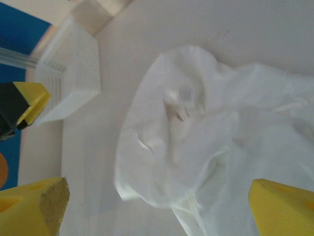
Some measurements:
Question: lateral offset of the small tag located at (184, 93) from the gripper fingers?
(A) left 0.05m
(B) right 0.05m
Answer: B

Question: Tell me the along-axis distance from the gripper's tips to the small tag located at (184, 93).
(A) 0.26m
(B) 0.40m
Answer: A

